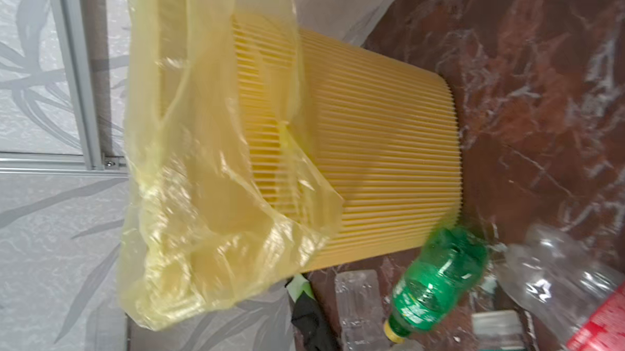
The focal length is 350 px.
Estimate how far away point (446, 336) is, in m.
0.410
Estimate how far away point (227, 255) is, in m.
0.231
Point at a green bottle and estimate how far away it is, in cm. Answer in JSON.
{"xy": [445, 270], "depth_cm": 34.0}
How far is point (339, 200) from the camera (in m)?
0.251
